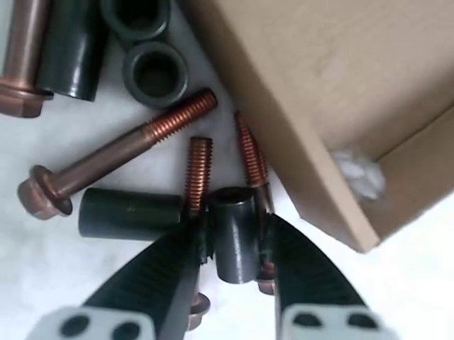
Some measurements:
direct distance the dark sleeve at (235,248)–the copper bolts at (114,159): 52 mm
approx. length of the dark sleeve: 36 mm
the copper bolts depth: 105 mm
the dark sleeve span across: 17 mm
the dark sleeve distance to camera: 114 mm
